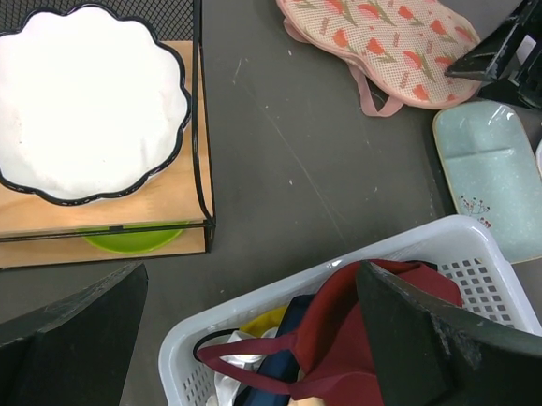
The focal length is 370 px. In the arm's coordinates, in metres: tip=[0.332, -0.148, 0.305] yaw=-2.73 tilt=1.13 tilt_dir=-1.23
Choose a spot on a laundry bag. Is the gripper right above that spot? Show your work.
Laundry bag: pixel (383, 42)
Where the gripper would land: (216, 303)
Gap right in the picture ~ 0.200 m
Gap up in the picture ~ 0.321 m
Picture right, in the arm's axes = (cos(yaw), sin(yaw)) = (cos(-2.73), sin(-2.73)) = (-0.916, -0.400)
Picture up, in the arm's axes = (-sin(yaw), cos(yaw)) = (0.400, -0.916)
Move = gap right * picture right + gap up * picture up = 0.200 * (-0.916, -0.400) + 0.321 * (0.400, -0.916) = (-0.055, -0.374) m
Goal = tip + move = (0.332, -0.148) + (-0.055, -0.374) = (0.277, -0.522) m
Length of the move = sqrt((-0.055)**2 + (-0.374)**2) = 0.378 m
Lined up (within 0.02 m)? 0.378 >= 0.02, so no
